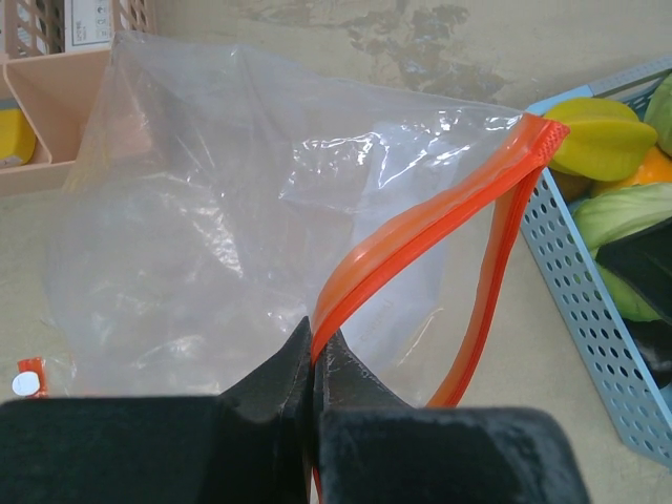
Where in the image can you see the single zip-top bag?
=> <210, 242>
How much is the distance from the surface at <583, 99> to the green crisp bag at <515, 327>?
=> I can't answer that: there isn't a green crisp bag in the photo.
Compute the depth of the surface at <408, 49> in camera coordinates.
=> Close to 405 millimeters.
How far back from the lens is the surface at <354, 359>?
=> 100 millimeters, roughly.
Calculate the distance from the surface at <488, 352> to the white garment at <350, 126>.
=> I don't see any white garment in this image.
